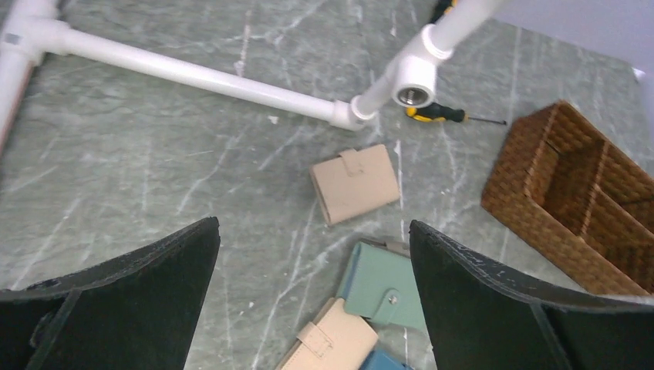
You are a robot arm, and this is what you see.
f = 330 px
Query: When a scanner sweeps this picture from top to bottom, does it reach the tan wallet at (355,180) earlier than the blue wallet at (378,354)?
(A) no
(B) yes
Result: (B)
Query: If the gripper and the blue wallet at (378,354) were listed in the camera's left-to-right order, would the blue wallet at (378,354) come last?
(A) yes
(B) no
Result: (A)
